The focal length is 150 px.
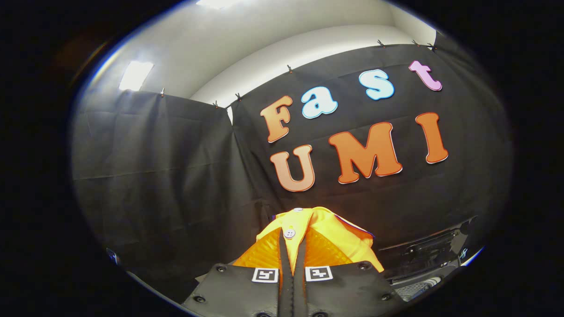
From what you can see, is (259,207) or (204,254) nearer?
(204,254)

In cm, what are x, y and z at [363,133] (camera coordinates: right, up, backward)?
(45.4, 16.6, -74.9)

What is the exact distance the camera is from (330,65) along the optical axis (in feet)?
2.80

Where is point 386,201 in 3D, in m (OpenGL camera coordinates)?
(0.583, -0.275, -0.657)

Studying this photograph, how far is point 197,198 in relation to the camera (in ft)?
2.48

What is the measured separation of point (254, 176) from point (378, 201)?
2.867 ft

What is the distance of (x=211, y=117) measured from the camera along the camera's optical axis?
1.08 metres

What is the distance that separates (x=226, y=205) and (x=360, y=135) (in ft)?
3.14

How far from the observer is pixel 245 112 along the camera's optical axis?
1.24 m

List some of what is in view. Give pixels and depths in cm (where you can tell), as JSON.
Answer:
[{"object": "yellow buttoned garment", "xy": [330, 229]}, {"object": "pale button", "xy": [289, 233], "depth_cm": 11.4}]

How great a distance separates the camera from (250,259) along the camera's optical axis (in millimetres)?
77

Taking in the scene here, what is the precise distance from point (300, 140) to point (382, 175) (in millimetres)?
563

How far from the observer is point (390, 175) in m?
0.65

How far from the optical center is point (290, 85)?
40.41 inches

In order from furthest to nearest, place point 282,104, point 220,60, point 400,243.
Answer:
point 220,60
point 282,104
point 400,243

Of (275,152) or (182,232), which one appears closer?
(182,232)

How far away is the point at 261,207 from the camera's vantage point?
1070 mm

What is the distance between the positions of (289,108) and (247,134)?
1.399 feet
